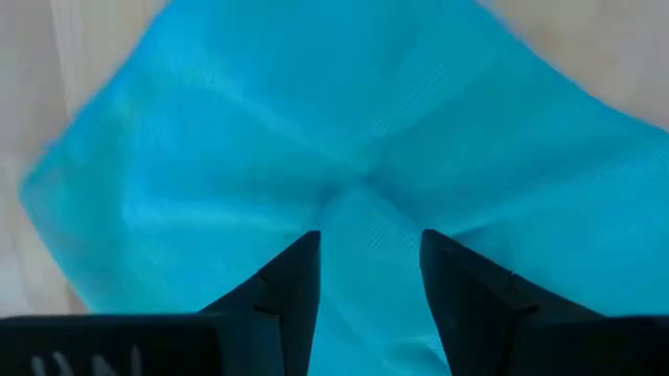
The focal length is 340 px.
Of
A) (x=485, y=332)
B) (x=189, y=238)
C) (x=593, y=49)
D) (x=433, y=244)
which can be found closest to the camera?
(x=485, y=332)

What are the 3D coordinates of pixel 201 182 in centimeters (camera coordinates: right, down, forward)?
(-6.9, -0.5, 17.2)

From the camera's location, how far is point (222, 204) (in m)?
0.17

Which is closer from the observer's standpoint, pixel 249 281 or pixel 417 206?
pixel 249 281

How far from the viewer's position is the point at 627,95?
0.14m

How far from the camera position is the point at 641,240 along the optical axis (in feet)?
0.51

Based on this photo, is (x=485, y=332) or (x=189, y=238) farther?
(x=189, y=238)

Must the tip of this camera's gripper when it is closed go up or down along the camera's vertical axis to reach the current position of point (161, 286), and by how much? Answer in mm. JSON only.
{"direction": "down", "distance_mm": 37}

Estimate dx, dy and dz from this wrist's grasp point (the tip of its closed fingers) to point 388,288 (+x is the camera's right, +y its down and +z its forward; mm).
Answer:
(18, 34, 75)

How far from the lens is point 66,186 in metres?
0.18

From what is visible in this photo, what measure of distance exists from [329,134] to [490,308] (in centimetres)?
10.5

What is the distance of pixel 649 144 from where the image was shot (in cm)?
14.0

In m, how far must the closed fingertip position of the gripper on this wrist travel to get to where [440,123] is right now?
0.07

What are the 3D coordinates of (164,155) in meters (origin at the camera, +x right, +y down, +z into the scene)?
(-0.087, -0.018, 0.170)

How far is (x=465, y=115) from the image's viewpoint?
0.14 metres

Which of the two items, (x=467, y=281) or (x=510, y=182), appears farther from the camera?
(x=510, y=182)

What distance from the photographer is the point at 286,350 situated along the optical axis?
65mm

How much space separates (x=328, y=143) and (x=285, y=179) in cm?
2.9

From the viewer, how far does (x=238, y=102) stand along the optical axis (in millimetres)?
156

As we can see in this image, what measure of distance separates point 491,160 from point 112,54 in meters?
0.18

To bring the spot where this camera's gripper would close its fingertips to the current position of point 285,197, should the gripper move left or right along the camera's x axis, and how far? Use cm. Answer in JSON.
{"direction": "left", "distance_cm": 3.6}

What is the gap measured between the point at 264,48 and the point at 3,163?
16.7 centimetres

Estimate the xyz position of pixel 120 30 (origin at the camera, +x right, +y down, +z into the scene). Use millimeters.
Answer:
(-100, -74, 155)

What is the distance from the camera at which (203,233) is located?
0.597 ft

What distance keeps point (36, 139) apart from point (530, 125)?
247 millimetres

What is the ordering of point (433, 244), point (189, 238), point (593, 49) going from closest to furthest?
point (433, 244), point (593, 49), point (189, 238)

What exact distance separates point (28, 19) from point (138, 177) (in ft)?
0.28
